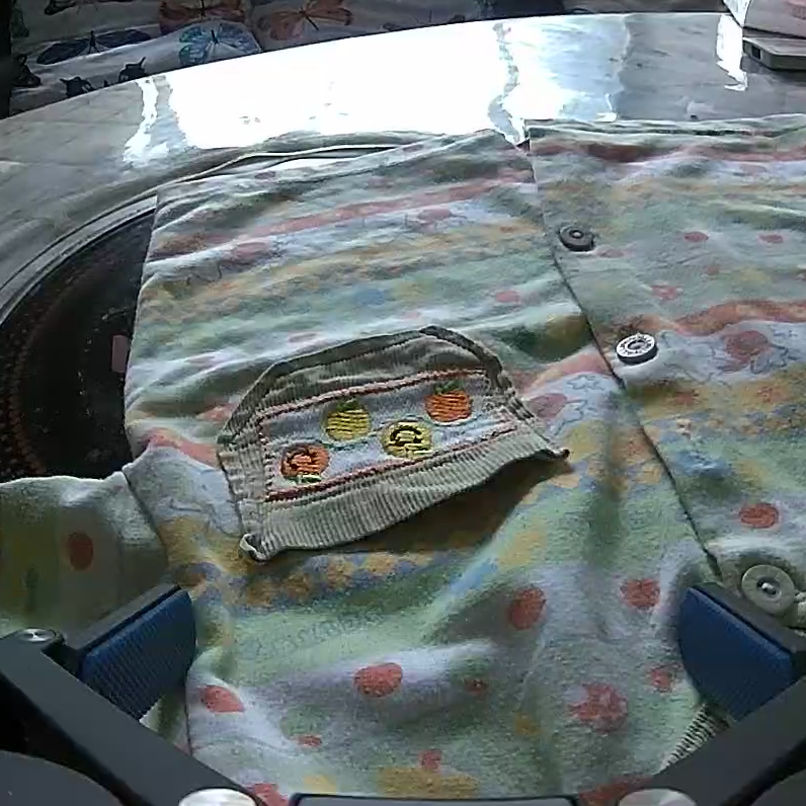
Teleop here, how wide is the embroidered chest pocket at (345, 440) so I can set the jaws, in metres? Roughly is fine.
About 0.08 m.
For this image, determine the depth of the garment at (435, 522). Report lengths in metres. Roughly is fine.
About 0.18 m from the camera.
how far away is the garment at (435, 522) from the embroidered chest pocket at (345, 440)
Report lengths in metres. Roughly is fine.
~0.04 m
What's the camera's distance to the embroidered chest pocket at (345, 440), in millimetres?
Maybe 200 mm.
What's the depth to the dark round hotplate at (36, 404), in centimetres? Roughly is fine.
23 cm, roughly.
